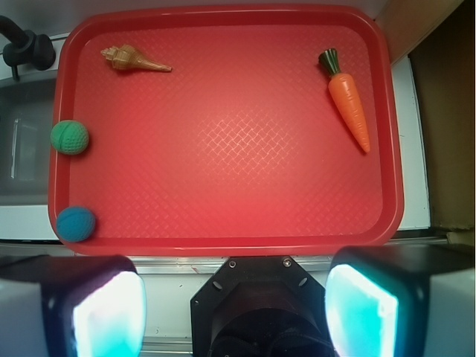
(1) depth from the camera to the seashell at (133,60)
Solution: 31.5cm.
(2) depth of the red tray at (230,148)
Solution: 31.3cm.
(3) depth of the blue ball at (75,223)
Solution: 28.1cm.
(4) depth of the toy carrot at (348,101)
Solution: 29.4cm.
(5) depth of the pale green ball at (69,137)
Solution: 29.2cm.
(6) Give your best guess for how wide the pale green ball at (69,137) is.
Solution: 4.5cm.
